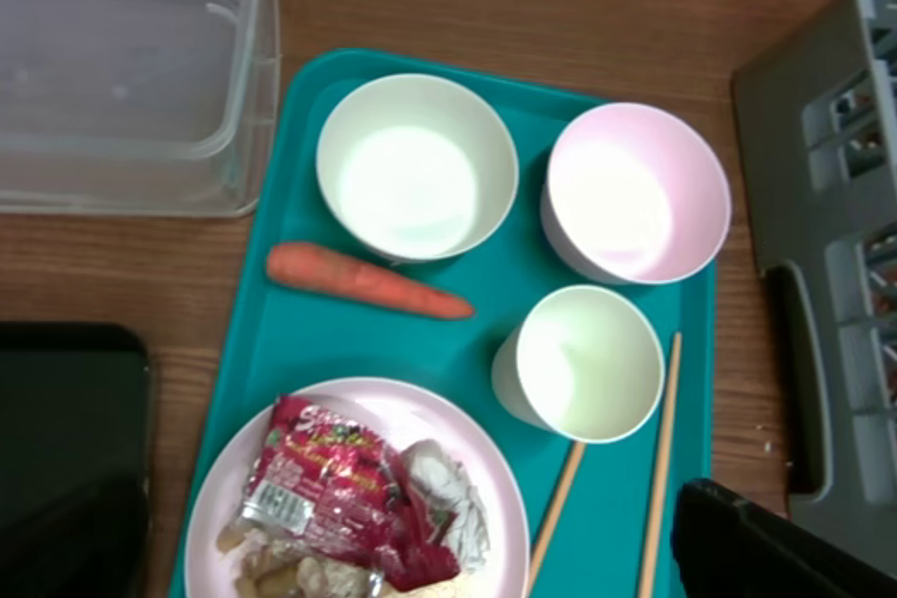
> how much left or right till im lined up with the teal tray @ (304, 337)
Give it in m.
Left: 0.065 meters
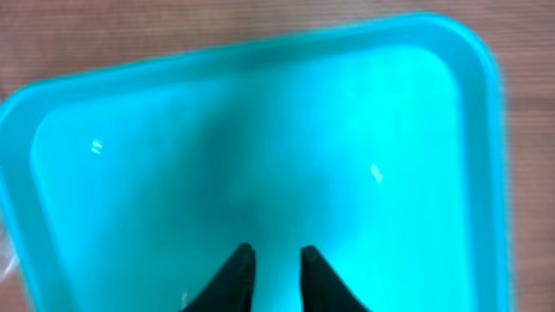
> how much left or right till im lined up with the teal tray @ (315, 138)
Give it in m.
Right: 0.024 meters
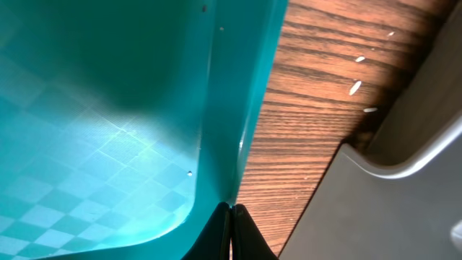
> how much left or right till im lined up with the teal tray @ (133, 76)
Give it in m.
Left: 0.032 meters
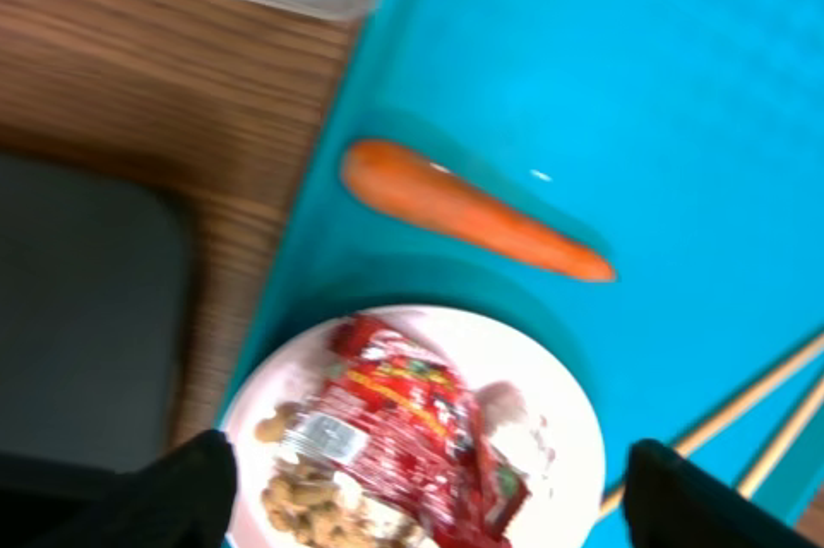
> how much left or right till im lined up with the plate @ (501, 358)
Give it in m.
Right: 0.032 meters
